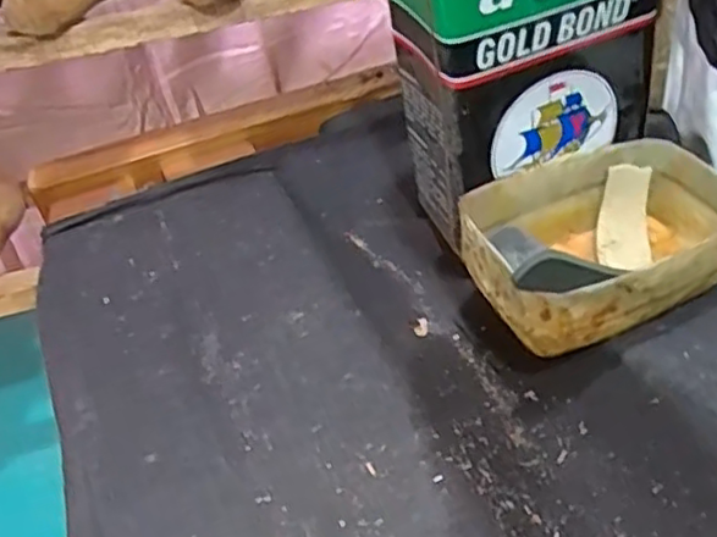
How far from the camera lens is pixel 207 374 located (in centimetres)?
55.0

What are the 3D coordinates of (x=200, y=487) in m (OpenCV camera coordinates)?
(-0.095, 0.132, 0.476)

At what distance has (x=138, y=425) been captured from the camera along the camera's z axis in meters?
0.523

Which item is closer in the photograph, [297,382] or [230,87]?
[297,382]

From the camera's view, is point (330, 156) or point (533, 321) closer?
point (533, 321)

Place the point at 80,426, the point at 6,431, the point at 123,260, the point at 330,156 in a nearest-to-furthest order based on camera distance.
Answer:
the point at 80,426
the point at 123,260
the point at 330,156
the point at 6,431

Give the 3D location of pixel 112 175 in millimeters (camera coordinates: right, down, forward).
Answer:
(-236, -90, 769)

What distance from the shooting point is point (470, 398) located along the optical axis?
53.8 cm

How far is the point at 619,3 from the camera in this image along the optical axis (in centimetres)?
50.3

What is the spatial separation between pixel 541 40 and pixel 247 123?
373 millimetres

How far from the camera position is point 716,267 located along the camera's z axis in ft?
1.646

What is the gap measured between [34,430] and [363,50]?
2.320ft

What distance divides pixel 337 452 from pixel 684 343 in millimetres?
237

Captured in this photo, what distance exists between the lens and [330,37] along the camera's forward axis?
3.805ft

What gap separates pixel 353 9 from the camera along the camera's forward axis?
112.7 centimetres

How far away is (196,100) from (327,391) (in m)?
0.790

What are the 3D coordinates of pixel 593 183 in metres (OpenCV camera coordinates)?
(0.178, -0.064, 0.582)

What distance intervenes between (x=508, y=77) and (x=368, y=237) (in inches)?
9.17

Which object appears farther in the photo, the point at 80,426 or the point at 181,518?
the point at 80,426

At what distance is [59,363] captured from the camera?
1.866 ft

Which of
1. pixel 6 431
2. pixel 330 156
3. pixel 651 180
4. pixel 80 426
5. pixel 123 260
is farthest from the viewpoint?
pixel 6 431

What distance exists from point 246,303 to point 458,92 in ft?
0.743

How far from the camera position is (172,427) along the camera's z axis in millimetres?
518
